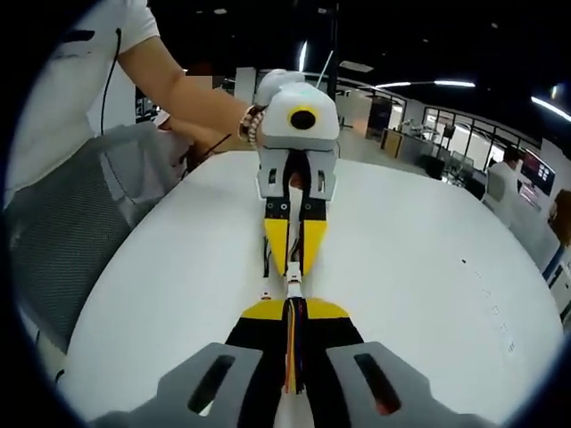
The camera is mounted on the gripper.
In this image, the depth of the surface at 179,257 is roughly 20.9 cm.
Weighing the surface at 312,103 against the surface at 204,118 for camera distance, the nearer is the surface at 312,103.
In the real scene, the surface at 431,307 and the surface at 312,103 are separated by 26.7 cm, point to point.
